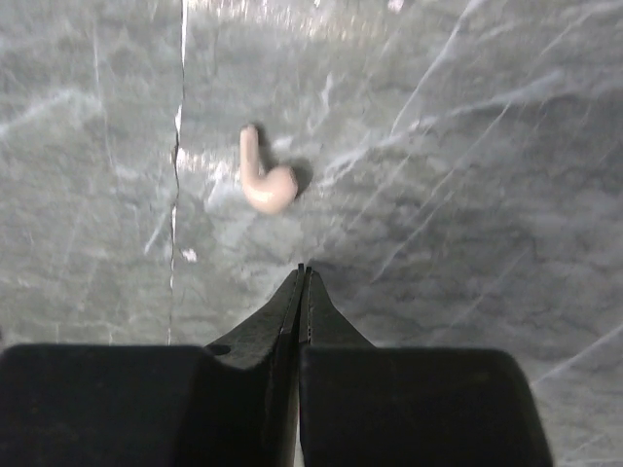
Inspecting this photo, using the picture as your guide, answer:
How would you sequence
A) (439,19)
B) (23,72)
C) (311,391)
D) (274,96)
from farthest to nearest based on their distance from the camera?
(23,72)
(274,96)
(439,19)
(311,391)

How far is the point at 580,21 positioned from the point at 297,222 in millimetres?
105

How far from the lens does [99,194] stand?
0.539ft

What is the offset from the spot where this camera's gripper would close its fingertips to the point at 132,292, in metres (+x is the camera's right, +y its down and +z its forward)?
(-0.083, 0.010, 0.031)

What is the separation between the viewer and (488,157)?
4.76 inches

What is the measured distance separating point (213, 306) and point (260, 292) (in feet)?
0.084

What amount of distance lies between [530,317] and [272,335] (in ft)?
0.331

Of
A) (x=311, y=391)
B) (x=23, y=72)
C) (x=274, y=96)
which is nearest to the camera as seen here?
(x=311, y=391)

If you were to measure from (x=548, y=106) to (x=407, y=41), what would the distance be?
0.046m

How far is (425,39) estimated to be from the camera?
0.113 m

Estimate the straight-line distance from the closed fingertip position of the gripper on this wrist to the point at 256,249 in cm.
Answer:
2.3

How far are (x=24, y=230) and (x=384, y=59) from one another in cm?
18.3

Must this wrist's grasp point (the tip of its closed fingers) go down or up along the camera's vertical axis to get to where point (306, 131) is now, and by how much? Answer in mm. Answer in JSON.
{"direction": "up", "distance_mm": 53}

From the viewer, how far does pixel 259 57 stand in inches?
5.01

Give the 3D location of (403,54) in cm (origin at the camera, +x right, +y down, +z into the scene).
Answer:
(2.6, -5.4, 11.6)

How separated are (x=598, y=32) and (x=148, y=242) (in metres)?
0.174

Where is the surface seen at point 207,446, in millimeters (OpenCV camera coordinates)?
(-11, 21, 37)

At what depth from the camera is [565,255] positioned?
4.95 inches

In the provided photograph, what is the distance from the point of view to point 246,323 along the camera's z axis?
94 mm

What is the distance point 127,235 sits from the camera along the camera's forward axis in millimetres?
169

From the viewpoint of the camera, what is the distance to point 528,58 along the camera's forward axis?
10.9cm

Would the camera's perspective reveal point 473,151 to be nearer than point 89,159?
Yes

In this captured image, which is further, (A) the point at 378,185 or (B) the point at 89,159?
(B) the point at 89,159

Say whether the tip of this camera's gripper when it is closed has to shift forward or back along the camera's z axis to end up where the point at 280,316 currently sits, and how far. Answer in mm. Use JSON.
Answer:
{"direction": "back", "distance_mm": 52}

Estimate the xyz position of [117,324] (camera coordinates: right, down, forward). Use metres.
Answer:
(-0.101, 0.047, 0.191)

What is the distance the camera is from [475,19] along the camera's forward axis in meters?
0.108
